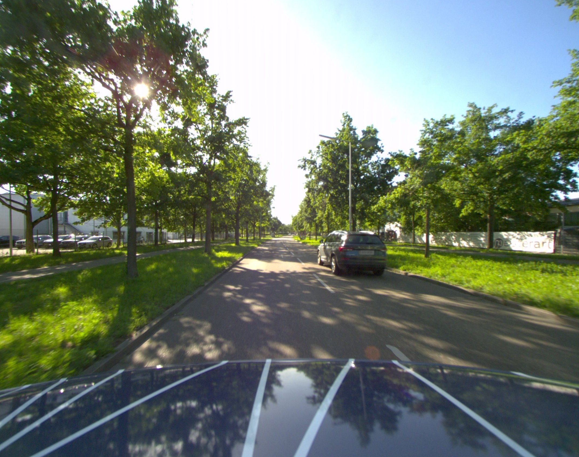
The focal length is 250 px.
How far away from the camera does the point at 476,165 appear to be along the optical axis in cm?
1323

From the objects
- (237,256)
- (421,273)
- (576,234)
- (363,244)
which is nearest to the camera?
(363,244)

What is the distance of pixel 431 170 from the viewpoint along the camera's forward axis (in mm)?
13998

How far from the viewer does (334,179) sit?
77.1ft

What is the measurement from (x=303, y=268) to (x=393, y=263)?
512 cm

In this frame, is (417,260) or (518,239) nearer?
(417,260)

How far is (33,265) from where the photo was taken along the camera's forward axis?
1008 cm

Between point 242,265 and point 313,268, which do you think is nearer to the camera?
point 313,268

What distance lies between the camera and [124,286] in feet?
22.6

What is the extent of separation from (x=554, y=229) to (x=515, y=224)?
3.65m

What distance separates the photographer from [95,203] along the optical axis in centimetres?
1815

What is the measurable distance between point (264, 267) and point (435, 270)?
721 cm

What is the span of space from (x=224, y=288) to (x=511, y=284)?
8441 mm

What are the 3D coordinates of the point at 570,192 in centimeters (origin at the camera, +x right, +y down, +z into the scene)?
(1676, -212, 1645)

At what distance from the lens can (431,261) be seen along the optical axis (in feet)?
42.5

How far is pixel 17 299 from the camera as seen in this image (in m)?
5.09

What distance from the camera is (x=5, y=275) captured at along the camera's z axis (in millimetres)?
8152

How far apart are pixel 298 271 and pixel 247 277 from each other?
7.60 ft

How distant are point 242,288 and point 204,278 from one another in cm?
169

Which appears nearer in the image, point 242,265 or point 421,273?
point 421,273

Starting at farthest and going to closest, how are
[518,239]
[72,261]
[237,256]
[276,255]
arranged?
[518,239], [276,255], [237,256], [72,261]

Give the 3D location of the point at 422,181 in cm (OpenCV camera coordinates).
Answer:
(622, -221, 1239)

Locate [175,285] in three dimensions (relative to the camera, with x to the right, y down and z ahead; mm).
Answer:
(-3409, 1691, 6930)
